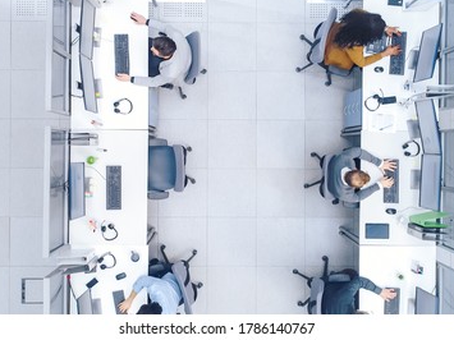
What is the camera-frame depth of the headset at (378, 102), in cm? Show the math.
Opposite edges: (364, 107), (395, 95)
Physical size across the line of sight: about 28.6 cm
Apparent size = sqrt((395 - 364)^2 + (107 - 95)^2) = 33 px
Focal length: about 370 px
Distance from the camera = focal length * physical size / apparent size = 370 * 28.6 / 33 = 320.7 cm
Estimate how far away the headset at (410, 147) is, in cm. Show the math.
Opposite edges: (401, 148), (421, 148)
Physical size across the line of sight: about 16.4 cm
Apparent size = 421 - 401 = 20 px
Distance from the camera = focal length * physical size / apparent size = 370 * 16.4 / 20 = 303.4 cm
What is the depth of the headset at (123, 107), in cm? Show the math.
Opposite edges: (112, 106), (134, 106)
Physical size across the line of sight: about 18.1 cm
Apparent size = 134 - 112 = 22 px
Distance from the camera = focal length * physical size / apparent size = 370 * 18.1 / 22 = 304.4 cm
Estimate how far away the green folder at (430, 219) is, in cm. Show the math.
Opposite edges: (409, 217), (446, 217)
Physical size across the line of sight: about 29.1 cm
Apparent size = 446 - 409 = 37 px
Distance from the camera = focal length * physical size / apparent size = 370 * 29.1 / 37 = 291.0 cm
